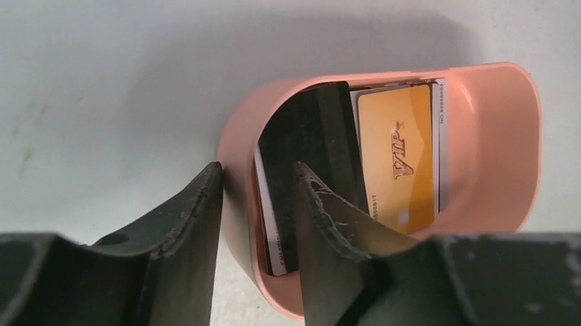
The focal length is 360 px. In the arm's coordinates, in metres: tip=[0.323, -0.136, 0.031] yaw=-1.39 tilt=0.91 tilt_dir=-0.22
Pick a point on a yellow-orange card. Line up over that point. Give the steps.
Yellow-orange card: pixel (394, 117)
Spot straight below the gripper: (256, 170)
Offset right in the picture ≈ 0.080 m
Offset up in the picture ≈ 0.021 m
Picture right, in the arm's axes = (cos(yaw), sin(yaw)) = (cos(-1.39), sin(-1.39)) = (0.180, -0.984)
Picture up, in the arm's axes = (-sin(yaw), cos(yaw)) = (0.984, 0.180)
Move = offset right × picture right + offset up × picture up = 0.080 × (0.180, -0.984) + 0.021 × (0.984, 0.180) = (0.035, -0.075) m
New position = tip + move = (0.323, -0.136) + (0.035, -0.075) = (0.358, -0.211) m
Distance to move = √(0.035² + (-0.075)²) = 0.083 m
Lined up before the move (within 0.02 m)? 0.083 ≥ 0.02, so no
